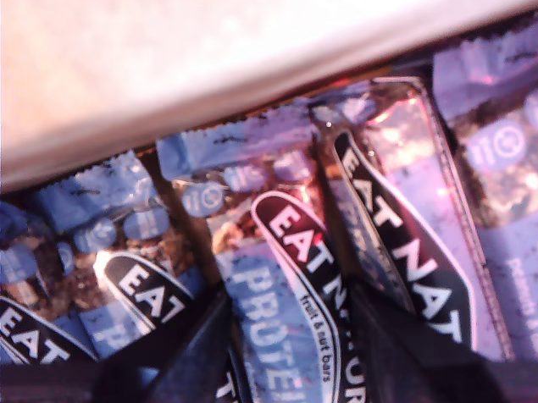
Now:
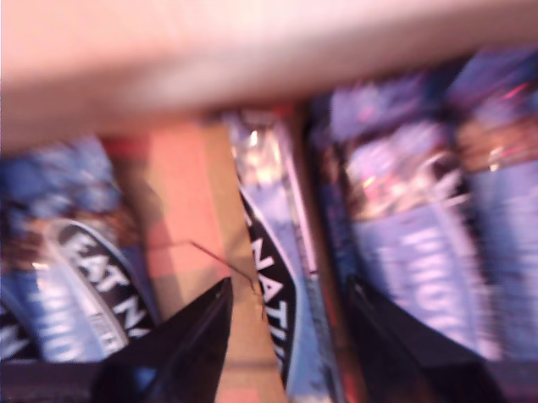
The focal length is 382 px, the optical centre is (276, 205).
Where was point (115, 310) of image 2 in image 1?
hidden
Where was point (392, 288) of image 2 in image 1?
hidden
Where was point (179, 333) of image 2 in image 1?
on the gripper
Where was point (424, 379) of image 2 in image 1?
on the gripper
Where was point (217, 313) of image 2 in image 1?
on the gripper
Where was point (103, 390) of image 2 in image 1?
on the gripper
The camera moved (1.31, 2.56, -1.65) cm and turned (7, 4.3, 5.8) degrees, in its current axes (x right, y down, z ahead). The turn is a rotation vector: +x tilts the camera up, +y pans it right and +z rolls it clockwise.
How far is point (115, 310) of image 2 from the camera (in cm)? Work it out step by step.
Match in image 1: hidden, so can't triangulate
Estimated depth ≈ 12.7 cm
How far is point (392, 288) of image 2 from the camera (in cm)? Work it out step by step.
Match in image 1: hidden, so can't triangulate
Estimated depth ≈ 11.6 cm
